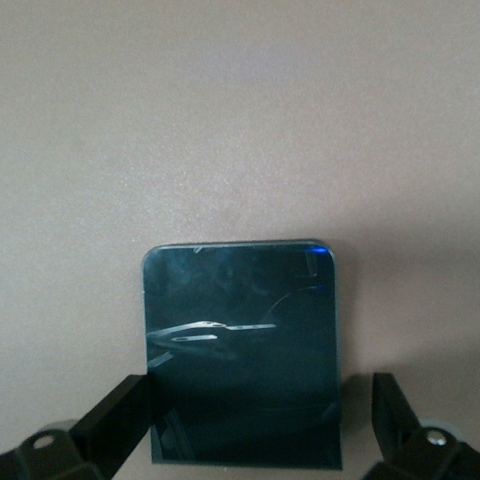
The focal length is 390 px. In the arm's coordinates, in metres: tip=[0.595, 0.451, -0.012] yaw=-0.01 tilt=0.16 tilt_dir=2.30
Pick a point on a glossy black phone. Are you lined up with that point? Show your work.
Glossy black phone: pixel (242, 330)
Where the gripper would land: (264, 382)
Error right in the image ≈ -0.004 m
Error up in the image ≈ 0.027 m
Image right, in the arm's axes = (cos(yaw), sin(yaw)) = (cos(-0.01), sin(-0.01)) = (1.000, -0.010)
Image up, in the arm's axes = (-sin(yaw), cos(yaw)) = (0.010, 1.000)
Move = error right × image right + error up × image up = -0.004 × (1.000, -0.010) + 0.027 × (0.010, 1.000) = (-0.004, 0.027) m
Goal = tip + move = (0.595, 0.451) + (-0.004, 0.027) = (0.591, 0.478) m
Distance to move = √((-0.004)² + 0.027²) = 0.027 m
Lined up (within 0.02 m)? 0.027 ≥ 0.02, so no
